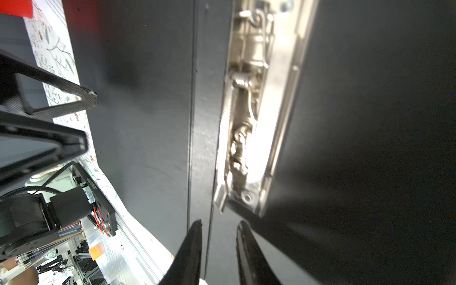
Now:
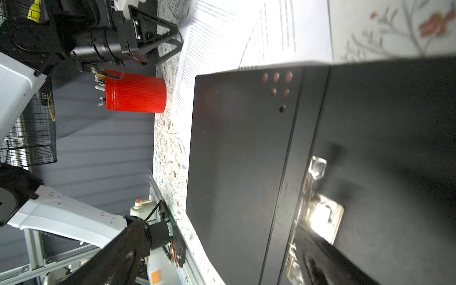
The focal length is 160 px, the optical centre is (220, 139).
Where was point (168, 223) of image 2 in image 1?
[85, 188]
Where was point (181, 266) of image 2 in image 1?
[113, 234]
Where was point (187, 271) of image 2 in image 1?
[122, 237]
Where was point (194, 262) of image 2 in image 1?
[126, 225]
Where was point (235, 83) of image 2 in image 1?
out of view
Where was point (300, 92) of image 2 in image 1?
out of view
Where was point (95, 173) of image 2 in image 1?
out of view
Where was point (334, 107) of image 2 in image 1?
out of view
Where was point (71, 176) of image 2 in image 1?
out of view
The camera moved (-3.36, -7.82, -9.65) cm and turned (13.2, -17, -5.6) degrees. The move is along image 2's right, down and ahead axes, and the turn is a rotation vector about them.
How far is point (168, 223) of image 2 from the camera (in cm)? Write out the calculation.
Same point in image 1: (85, 188)
Lens distortion: small, but non-square pixels can throw off triangulation
Depth ≈ 47.3 cm
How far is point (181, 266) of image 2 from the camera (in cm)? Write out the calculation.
Same point in image 1: (113, 234)
Lens distortion: small, but non-square pixels can throw off triangulation
Depth ≈ 42.3 cm
